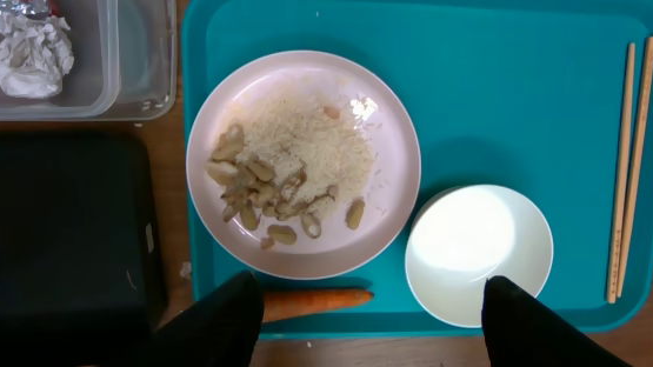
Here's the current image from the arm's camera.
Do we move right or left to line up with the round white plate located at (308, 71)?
left
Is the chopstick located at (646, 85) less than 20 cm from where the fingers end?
No.
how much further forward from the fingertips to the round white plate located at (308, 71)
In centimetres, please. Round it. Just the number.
24
